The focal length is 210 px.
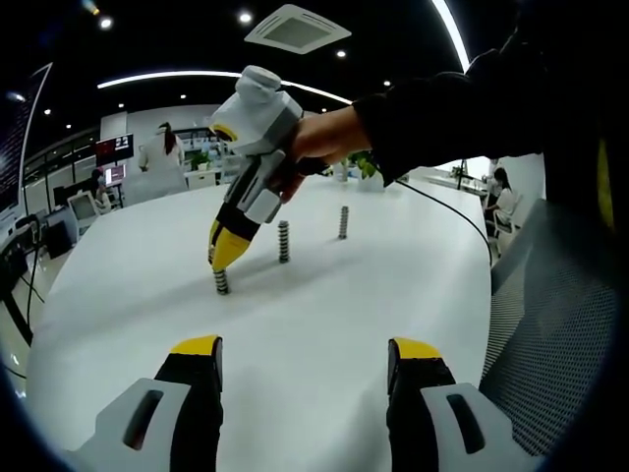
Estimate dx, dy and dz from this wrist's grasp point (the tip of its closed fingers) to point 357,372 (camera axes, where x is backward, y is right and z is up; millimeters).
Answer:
(-19, 33, -39)

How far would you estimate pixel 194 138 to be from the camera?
4.253 meters

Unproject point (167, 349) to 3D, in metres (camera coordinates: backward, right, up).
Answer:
(-0.135, -0.126, -0.093)

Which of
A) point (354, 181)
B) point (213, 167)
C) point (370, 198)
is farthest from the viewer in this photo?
point (213, 167)

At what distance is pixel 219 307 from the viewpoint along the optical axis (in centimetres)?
19.8

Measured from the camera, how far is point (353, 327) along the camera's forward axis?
0.587 feet

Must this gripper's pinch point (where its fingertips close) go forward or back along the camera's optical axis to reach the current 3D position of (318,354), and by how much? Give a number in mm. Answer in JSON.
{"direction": "forward", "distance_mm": 36}

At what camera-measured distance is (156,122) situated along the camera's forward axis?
140.11 inches

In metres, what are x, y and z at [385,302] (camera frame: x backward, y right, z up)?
(-0.212, 0.083, -0.064)

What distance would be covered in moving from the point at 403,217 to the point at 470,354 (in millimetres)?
438

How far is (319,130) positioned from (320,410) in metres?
0.235

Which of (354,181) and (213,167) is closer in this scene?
(354,181)

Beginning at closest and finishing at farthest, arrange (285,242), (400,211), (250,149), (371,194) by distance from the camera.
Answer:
(250,149), (285,242), (400,211), (371,194)

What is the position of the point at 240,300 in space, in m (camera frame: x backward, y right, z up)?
(-0.211, -0.075, -0.061)

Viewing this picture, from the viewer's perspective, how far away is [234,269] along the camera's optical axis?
10.51 inches

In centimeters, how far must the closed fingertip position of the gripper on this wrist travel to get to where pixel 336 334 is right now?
6.4

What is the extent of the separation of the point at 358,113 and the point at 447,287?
0.788 ft

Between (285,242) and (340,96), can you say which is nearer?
(285,242)

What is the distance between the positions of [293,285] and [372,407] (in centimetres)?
16.2

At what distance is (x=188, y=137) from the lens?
13.617 feet

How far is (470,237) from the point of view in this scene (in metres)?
0.407

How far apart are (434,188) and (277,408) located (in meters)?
1.572

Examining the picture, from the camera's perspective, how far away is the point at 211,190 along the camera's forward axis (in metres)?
0.916

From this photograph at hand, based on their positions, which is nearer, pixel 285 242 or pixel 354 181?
pixel 285 242

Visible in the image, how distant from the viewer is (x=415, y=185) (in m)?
1.230

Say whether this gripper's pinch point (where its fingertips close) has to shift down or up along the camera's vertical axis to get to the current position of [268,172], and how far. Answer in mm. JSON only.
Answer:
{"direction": "up", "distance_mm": 121}

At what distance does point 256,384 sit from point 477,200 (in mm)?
1604
